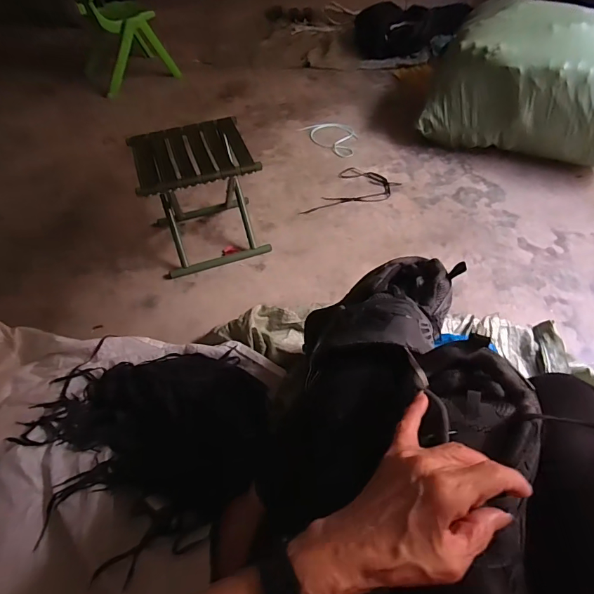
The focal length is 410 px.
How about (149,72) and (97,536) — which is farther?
(149,72)

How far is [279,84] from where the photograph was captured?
6.704 ft

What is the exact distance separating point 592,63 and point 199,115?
58.35 inches

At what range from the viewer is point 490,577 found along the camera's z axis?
317 millimetres

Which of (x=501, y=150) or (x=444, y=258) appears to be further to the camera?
(x=501, y=150)

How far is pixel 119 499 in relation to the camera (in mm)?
741

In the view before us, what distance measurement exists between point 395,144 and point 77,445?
1.491 metres

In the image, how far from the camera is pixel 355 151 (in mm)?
1600

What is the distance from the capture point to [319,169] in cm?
153.6

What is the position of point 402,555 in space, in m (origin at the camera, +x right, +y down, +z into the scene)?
(0.066, 0.162, 0.254)

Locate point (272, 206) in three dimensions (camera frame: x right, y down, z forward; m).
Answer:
(-0.087, -0.316, 1.407)

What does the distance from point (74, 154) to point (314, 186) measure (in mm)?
966

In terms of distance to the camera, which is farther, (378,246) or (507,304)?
(378,246)

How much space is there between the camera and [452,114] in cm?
148.3

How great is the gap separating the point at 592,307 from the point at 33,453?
54.79 inches

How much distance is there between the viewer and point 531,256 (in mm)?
1210

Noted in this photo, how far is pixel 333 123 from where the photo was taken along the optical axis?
5.719 feet

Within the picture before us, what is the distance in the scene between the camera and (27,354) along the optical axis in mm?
1028

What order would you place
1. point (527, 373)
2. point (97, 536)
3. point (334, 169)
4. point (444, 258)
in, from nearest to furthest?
point (97, 536) < point (527, 373) < point (444, 258) < point (334, 169)

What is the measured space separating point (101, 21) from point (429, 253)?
1.834m

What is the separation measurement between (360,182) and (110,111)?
1230 millimetres

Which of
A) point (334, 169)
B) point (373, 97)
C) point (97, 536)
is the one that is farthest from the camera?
point (373, 97)

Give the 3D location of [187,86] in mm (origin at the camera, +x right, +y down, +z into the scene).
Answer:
(-542, -1043, 2010)
